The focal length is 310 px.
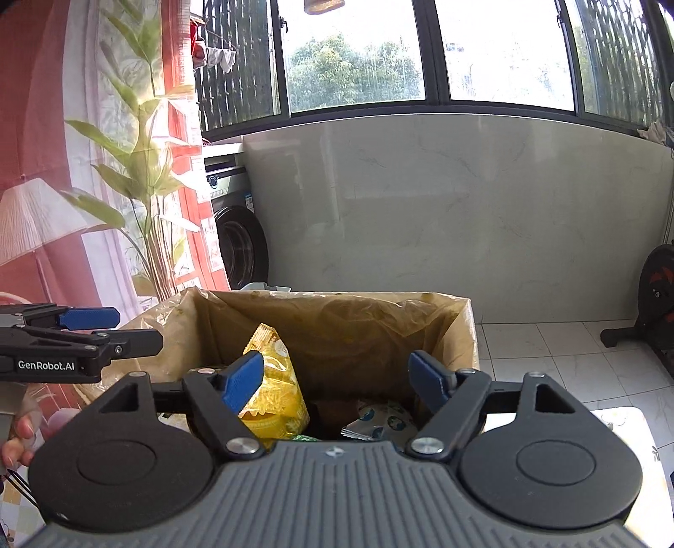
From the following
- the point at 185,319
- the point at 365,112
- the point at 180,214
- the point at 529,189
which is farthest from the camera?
the point at 365,112

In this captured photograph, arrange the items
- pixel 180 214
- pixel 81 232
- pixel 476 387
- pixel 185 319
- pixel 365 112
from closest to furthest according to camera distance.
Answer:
pixel 476 387 → pixel 185 319 → pixel 81 232 → pixel 180 214 → pixel 365 112

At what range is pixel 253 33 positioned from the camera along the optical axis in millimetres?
1269

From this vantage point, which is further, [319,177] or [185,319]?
[319,177]

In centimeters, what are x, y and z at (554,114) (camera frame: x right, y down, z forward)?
(103.0, -76.5, 104.4)

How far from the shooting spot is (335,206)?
1387mm

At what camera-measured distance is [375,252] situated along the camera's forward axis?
1.425m

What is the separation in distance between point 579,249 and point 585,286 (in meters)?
0.213

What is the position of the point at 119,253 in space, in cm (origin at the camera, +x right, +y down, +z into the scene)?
(-44.2, -5.2, 53.8)

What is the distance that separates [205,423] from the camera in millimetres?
64

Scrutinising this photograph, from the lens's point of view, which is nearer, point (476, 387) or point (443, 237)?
point (476, 387)

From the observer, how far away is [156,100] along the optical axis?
55.7cm

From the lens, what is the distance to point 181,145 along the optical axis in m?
0.657

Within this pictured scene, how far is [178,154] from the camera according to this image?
0.653m

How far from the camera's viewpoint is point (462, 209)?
4.105ft

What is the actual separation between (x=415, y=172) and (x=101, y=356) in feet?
4.263

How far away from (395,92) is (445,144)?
1.182 feet

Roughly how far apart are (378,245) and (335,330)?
114.8 centimetres

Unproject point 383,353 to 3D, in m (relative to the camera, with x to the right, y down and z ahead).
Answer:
(0.046, 0.070, 0.286)

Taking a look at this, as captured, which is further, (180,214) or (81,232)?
(180,214)

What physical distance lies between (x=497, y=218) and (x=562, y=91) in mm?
773

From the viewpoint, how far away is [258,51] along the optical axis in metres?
1.311

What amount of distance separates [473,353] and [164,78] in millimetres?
814
